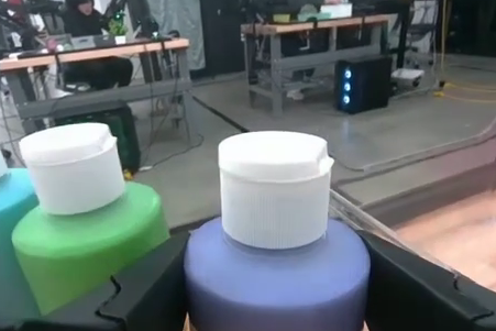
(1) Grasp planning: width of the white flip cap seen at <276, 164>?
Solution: Close to 1.0 inches.
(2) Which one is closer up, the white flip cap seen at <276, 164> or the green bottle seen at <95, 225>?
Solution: The nearer one is the white flip cap.
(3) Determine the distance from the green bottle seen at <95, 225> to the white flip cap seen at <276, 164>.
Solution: Around 2.7 inches, point to point.
